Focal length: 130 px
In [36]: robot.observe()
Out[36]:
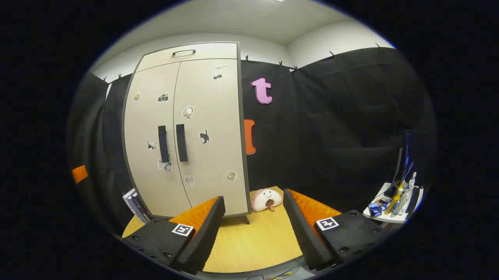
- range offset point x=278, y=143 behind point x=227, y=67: 0.785 meters
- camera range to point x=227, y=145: 0.481 meters
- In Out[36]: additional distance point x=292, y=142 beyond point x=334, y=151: 0.349 meters
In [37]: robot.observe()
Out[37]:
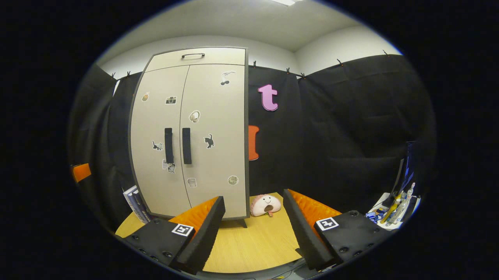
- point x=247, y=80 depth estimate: 0.489 meters
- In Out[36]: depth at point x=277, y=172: 1.255 meters
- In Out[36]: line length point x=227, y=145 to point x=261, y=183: 0.872 meters
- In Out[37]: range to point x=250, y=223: 0.599 meters
